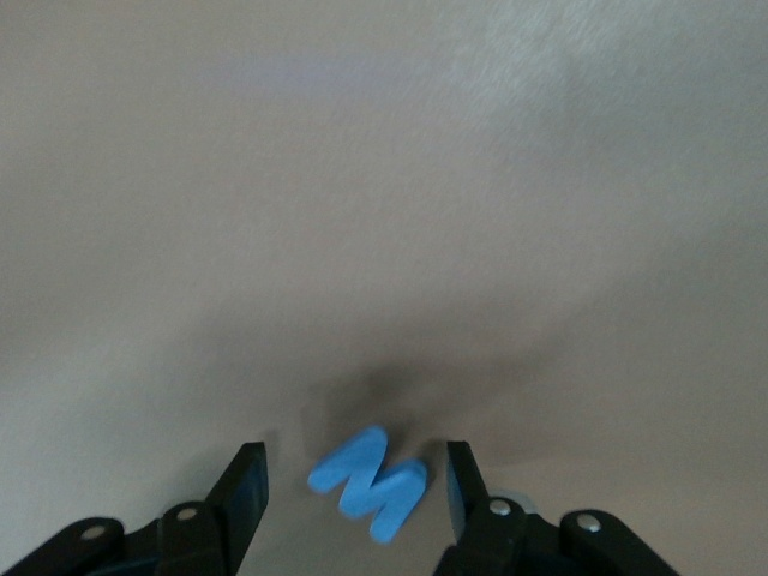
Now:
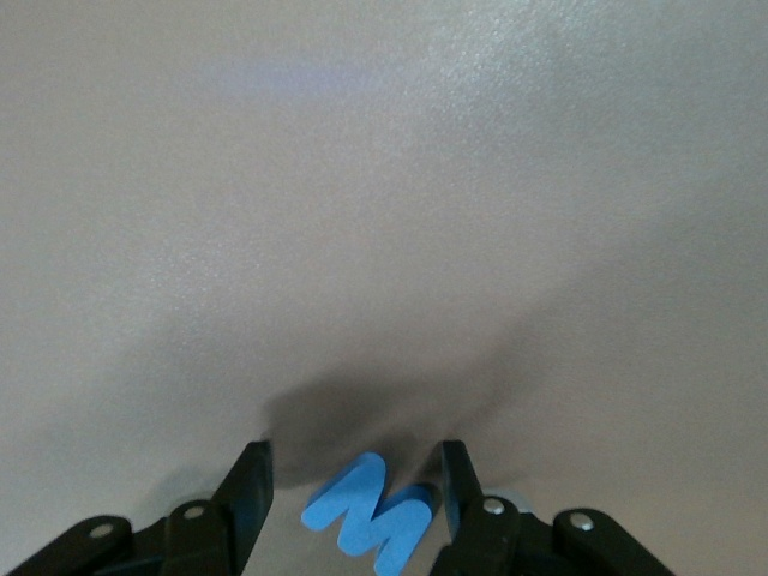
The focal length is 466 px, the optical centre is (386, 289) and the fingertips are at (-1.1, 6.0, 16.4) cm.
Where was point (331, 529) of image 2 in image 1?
[334, 493]
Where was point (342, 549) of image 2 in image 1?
[342, 511]
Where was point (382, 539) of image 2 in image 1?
[379, 504]
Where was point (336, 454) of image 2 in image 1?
[342, 425]
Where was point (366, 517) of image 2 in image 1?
[366, 484]
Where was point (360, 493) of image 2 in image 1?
[362, 464]
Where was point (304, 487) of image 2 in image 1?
[311, 454]
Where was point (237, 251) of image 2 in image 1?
[264, 239]
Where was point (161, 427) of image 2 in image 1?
[186, 414]
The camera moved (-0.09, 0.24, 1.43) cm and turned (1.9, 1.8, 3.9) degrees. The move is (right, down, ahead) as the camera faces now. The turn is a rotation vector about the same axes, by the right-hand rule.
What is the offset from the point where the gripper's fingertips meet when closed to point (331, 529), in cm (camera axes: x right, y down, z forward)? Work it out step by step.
Match in image 1: (334, 493)
Lens distortion: small, but the parallax is too slight for a reliable depth
Estimated depth: about 16.1 cm
Right of the camera = (x - centre x) * depth / focal length = (331 - 386) * 16.1 / 466 = -1.9 cm
Down from the camera = (y - centre y) * depth / focal length = (529 - 289) * 16.1 / 466 = 8.3 cm
Offset = (right, down, depth) - fingertips = (-1.9, 8.3, 16.1) - (-1.1, 6.0, 16.4) = (-0.8, 2.3, -0.3) cm
Would the fingertips close on that exact spot? no
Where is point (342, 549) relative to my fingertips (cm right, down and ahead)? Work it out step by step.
Match in image 1: (342, 511)
Lens distortion: small
Without the rotation = (342, 511) rotated by (-1.9, -1.8, -3.9) degrees = (342, 534)
Shift in y = 534 - 549 = -15 px
Pixels from centre = 534 - 289 = 245 px
Depth = (focal length * move down - pixels from centre * move ahead) / shift = (466 * 0.24 - 245 * 1.43) / (-15) = (111.84 - 350.35) / (-15) = -238.51 / (-15) = 15.9 cm
Right of the camera = (x - centre x) * depth / focal length = (342 - 386) * 15.9 / 466 = -1.5 cm
Down from the camera = (y - centre y) * depth / focal length = (549 - 289) * 15.9 / 466 = 8.9 cm
Offset = (right, down, depth) - fingertips = (-1.5, 8.9, 15.9) - (-1.1, 6.0, 16.4) = (-0.4, 2.9, -0.5) cm
Would the fingertips close on that exact spot? no
